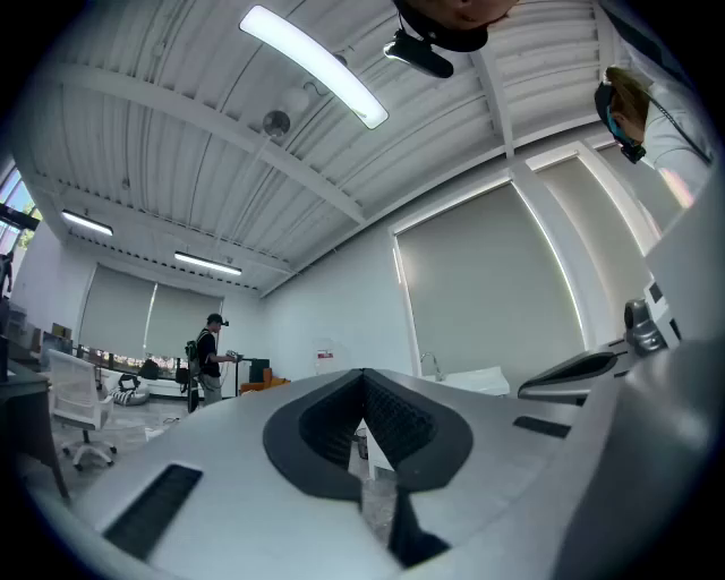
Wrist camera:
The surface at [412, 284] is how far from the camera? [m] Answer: ~1.9 metres
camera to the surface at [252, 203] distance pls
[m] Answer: ~1.8 metres
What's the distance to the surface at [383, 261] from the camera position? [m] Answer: ~2.0 metres
